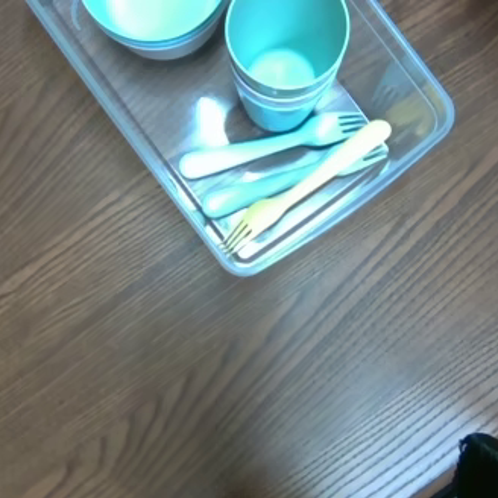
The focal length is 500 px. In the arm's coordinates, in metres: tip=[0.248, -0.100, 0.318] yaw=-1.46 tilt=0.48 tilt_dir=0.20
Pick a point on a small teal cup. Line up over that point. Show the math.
Small teal cup: pixel (287, 35)
Where the gripper would land: (233, 321)
Error right in the picture: about 0.039 m
Error up in the picture: about 0.214 m
Picture right, in the arm's axes = (cos(yaw), sin(yaw)) = (cos(-1.46), sin(-1.46)) = (0.111, -0.994)
Picture up, in the arm's axes = (-sin(yaw), cos(yaw)) = (0.994, 0.111)
Move = error right * picture right + error up * picture up = 0.039 * (0.111, -0.994) + 0.214 * (0.994, 0.111) = (0.217, -0.015) m
Target = tip + move = (0.248, -0.100) + (0.217, -0.015) = (0.465, -0.115) m
Length of the move = sqrt(0.217^2 + (-0.015)^2) = 0.218 m
Lined up already (within 0.02 m)? 0.218 >= 0.02, so no
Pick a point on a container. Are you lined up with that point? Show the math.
Container: pixel (170, 100)
Where the gripper would land: (233, 321)
Error right in the picture: about -0.055 m
Error up in the picture: about 0.191 m
Picture right, in the arm's axes = (cos(yaw), sin(yaw)) = (cos(-1.46), sin(-1.46)) = (0.111, -0.994)
Picture up, in the arm's axes = (-sin(yaw), cos(yaw)) = (0.994, 0.111)
Move = error right * picture right + error up * picture up = -0.055 * (0.111, -0.994) + 0.191 * (0.994, 0.111) = (0.184, 0.076) m
Target = tip + move = (0.248, -0.100) + (0.184, 0.076) = (0.432, -0.024) m
Length of the move = sqrt(0.184^2 + 0.076^2) = 0.199 m
Lined up (within 0.02 m)? 0.199 >= 0.02, so no
